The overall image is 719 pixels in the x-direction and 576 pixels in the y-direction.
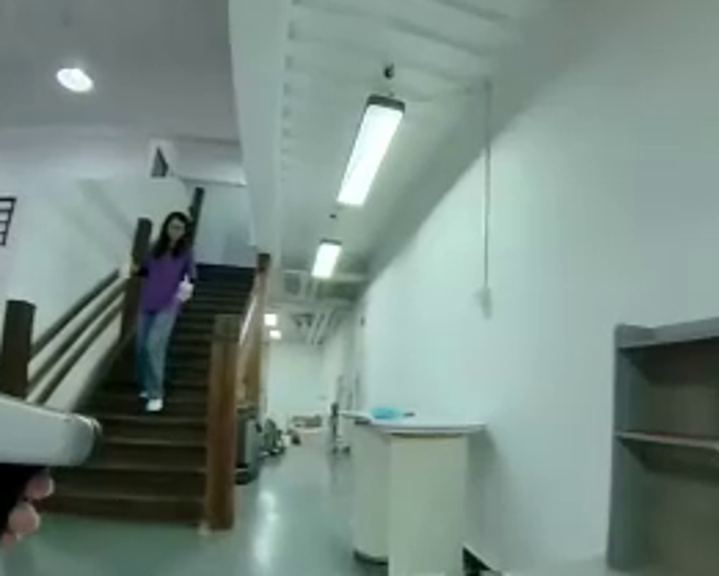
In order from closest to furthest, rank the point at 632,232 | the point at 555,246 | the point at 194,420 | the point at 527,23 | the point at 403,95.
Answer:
the point at 632,232, the point at 555,246, the point at 527,23, the point at 403,95, the point at 194,420

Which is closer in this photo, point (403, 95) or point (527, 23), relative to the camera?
point (527, 23)

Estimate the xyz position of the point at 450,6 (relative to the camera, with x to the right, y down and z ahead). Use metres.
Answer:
(0.351, -1.324, 1.791)

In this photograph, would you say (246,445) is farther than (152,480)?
Yes

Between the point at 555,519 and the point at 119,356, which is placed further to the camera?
the point at 119,356

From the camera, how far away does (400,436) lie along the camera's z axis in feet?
4.480

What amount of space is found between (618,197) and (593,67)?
0.553m

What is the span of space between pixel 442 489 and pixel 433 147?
7.852 feet

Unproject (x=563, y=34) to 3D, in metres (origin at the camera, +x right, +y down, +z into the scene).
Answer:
(0.756, -1.074, 1.477)

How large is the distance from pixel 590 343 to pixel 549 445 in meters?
0.391

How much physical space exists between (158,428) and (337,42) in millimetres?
2752

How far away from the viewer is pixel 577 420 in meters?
1.088

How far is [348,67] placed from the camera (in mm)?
2306

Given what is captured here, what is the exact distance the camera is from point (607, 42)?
1182mm

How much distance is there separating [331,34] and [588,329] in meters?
1.906

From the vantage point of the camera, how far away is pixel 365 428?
1974 mm

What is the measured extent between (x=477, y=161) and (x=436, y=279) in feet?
2.554

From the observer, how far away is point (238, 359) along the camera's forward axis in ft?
8.297

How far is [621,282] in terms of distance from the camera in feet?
3.269

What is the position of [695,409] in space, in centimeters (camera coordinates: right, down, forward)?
(71.6, 24.1, 67.3)

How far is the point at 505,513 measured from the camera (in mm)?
1396

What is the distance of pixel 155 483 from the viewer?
252.4 cm

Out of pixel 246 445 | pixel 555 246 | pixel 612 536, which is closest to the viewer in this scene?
pixel 612 536
